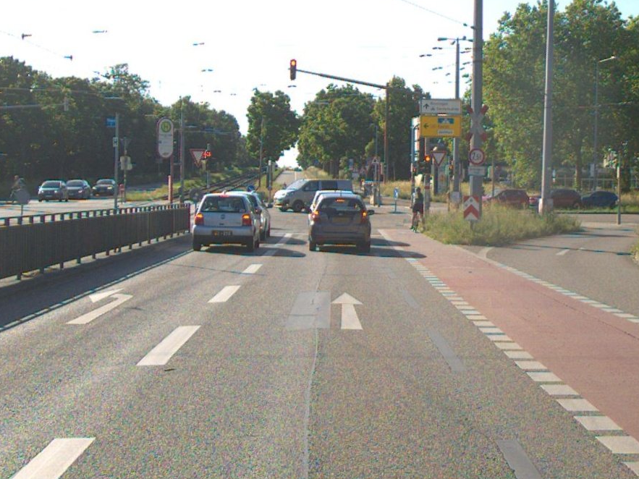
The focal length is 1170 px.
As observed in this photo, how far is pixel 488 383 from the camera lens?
9.85 metres

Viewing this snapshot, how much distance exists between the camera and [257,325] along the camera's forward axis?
1374 cm

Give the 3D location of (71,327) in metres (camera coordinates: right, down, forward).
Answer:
(-2.81, 0.95, 13.44)

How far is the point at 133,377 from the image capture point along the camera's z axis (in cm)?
988

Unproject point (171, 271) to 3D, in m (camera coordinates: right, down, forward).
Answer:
(-2.83, 0.59, 22.55)

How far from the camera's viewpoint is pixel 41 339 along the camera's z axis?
12.3 m

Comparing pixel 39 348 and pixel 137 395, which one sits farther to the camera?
pixel 39 348

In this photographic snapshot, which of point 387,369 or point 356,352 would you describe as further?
point 356,352

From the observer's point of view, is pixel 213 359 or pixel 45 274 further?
pixel 45 274

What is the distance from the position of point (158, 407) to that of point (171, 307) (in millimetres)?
7445

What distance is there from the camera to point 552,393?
30.7 ft

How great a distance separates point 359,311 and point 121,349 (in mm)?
4859

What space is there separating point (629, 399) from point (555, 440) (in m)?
1.86

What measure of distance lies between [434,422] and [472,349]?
398 cm

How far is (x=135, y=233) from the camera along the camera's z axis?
28.8m

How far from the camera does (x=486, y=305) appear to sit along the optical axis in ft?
55.3

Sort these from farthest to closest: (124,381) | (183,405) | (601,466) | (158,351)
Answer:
(158,351), (124,381), (183,405), (601,466)

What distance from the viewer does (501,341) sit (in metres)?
12.7

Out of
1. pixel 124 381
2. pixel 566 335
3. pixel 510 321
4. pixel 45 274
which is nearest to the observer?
pixel 124 381

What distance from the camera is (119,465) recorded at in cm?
680

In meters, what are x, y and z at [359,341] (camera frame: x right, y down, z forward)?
(0.42, 1.04, 12.48)

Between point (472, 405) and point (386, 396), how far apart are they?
0.71 metres

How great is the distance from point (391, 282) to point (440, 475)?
14.5 metres
